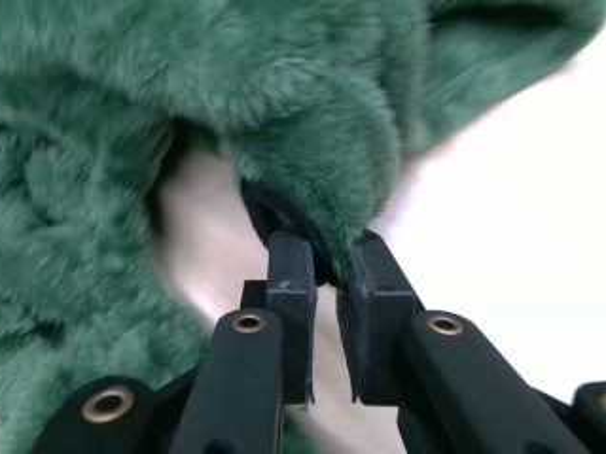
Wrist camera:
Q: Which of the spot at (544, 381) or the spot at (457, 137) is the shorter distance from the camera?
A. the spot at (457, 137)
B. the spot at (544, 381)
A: B. the spot at (544, 381)
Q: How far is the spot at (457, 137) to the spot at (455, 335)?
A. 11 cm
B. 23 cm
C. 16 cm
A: A. 11 cm
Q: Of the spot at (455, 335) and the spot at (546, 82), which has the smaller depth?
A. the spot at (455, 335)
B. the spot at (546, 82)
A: A. the spot at (455, 335)
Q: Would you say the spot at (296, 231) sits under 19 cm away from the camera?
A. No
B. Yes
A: B. Yes
